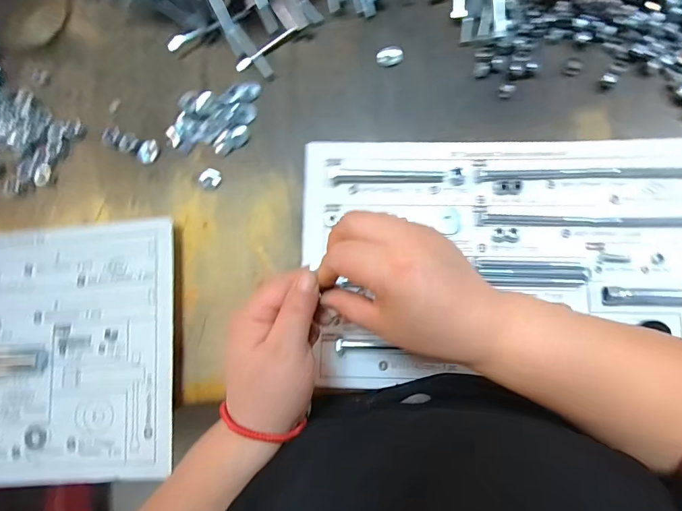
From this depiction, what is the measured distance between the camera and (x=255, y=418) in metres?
0.248

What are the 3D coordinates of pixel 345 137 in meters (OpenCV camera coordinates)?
(0.006, -0.121, 0.391)

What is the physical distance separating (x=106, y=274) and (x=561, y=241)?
0.446 metres

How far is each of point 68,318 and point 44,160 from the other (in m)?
0.170

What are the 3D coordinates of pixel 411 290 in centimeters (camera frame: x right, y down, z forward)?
(3.9, 2.0, 20.8)

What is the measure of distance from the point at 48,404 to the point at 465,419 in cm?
39.1

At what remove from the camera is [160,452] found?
0.359m

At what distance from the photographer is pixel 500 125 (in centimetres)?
38.1

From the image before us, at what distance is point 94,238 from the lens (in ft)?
1.320

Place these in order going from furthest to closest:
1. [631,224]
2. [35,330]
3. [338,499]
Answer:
[35,330] → [631,224] → [338,499]

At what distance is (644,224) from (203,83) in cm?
46.7

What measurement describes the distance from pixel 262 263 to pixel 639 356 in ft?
1.024

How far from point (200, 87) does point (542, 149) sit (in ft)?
1.184

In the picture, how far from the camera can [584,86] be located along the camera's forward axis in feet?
1.236

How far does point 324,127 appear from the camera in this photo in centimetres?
39.5

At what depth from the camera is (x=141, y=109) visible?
419 mm

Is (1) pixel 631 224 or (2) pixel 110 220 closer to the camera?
(1) pixel 631 224

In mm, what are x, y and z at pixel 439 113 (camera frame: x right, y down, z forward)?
(103, -146, 388)

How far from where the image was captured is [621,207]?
35.1cm

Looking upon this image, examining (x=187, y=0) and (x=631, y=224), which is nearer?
(x=631, y=224)

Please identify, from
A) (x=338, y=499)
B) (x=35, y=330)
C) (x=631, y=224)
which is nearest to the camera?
(x=338, y=499)

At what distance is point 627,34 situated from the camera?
36.7 centimetres
